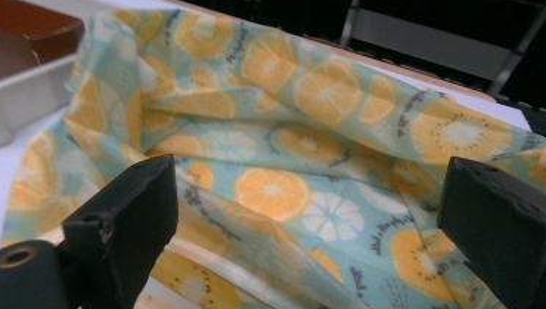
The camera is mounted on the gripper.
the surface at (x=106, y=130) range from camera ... 0.152m
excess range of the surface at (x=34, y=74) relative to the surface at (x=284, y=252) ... 0.119m
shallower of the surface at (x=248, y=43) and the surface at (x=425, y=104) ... the surface at (x=425, y=104)
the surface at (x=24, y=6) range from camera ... 0.256m
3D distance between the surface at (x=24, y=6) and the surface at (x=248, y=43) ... 0.180m
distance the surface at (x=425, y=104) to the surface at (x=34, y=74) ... 0.257m
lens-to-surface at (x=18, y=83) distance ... 0.214m
